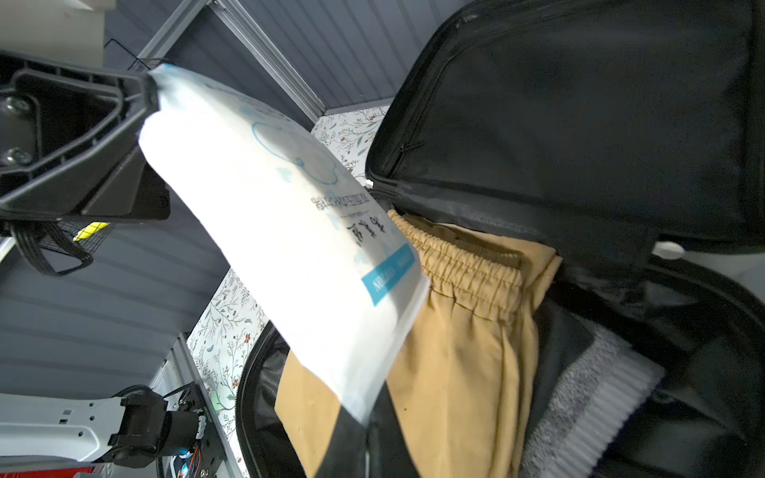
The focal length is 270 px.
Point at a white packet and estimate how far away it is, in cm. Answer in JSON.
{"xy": [317, 251], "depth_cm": 8.8}
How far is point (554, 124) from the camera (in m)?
0.271
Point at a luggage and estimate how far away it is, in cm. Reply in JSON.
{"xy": [572, 128], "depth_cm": 25.8}
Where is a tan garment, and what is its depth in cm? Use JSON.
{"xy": [460, 377], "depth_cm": 19.3}
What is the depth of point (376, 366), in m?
0.078
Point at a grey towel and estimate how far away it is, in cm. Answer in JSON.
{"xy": [604, 385], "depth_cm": 17.3}
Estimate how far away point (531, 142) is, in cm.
27.6
